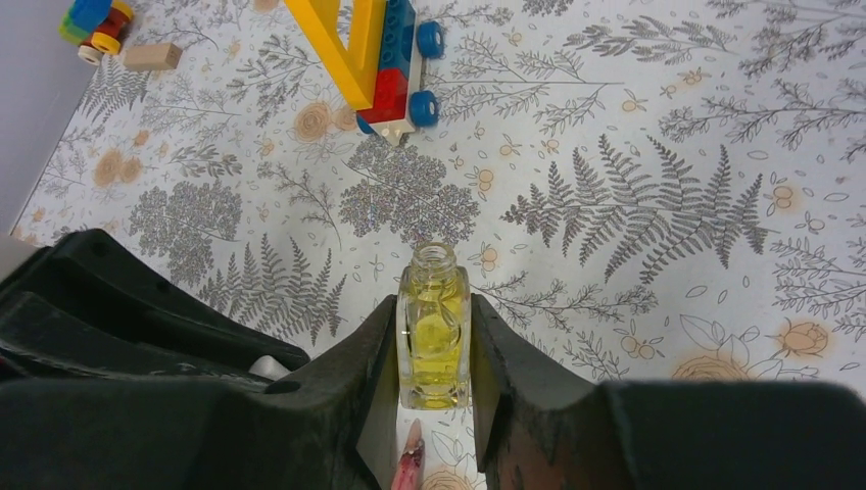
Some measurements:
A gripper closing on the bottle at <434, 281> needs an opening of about 2.0 cm.
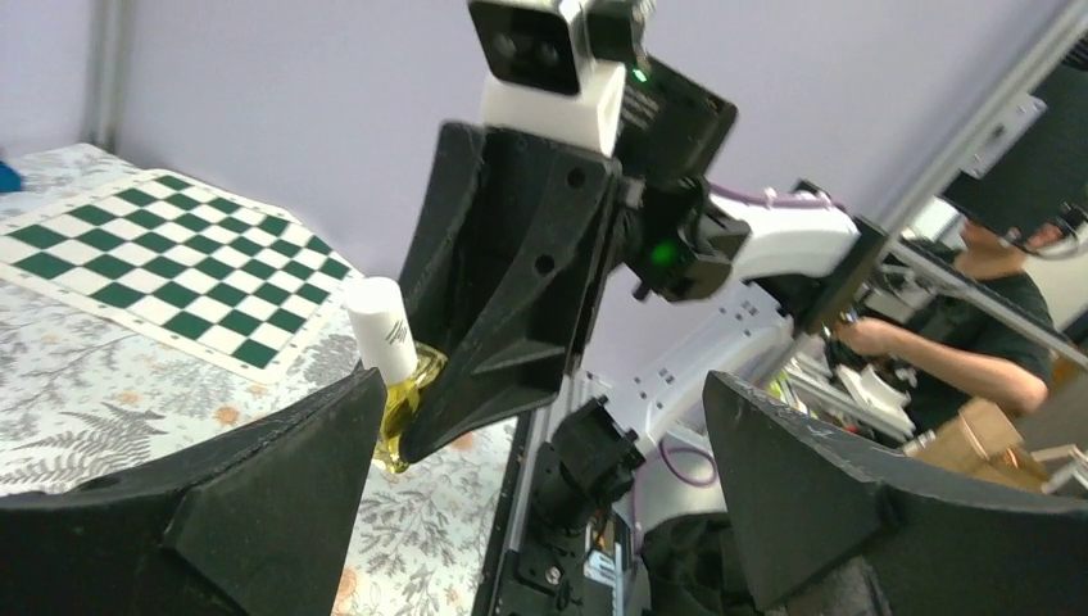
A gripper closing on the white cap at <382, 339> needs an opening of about 1.5 cm.
